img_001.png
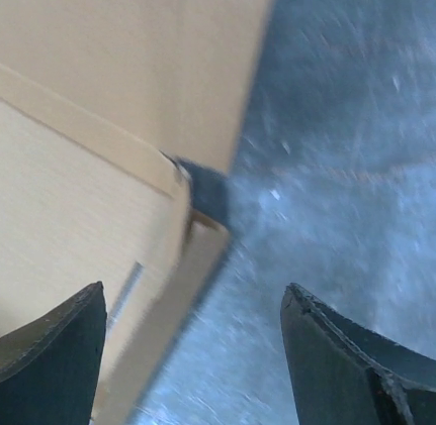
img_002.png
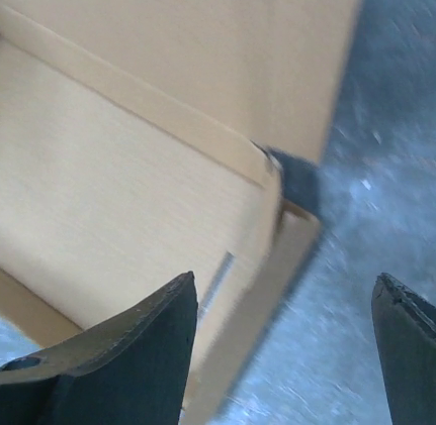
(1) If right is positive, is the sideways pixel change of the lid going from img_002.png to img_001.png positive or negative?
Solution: Negative.
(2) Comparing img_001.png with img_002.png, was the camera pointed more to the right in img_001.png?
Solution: Yes.
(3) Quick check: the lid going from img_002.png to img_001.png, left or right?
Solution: Left.
